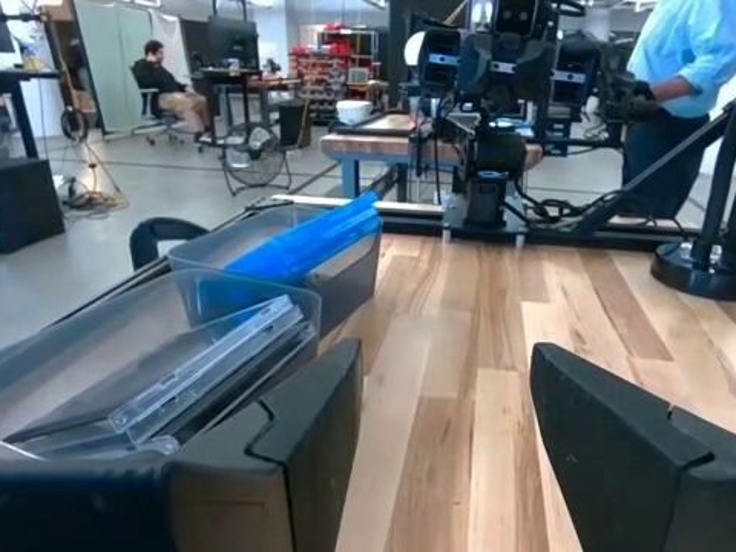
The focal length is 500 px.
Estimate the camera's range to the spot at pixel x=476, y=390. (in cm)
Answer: 37.5 cm
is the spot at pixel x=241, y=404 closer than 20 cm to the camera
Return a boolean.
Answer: false
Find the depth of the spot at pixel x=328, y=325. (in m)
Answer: 0.474 m
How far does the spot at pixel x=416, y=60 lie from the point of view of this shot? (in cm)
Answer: 54.6 cm
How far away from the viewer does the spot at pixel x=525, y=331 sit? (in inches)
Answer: 17.9 in
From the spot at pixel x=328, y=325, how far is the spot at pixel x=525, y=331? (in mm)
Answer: 184 mm
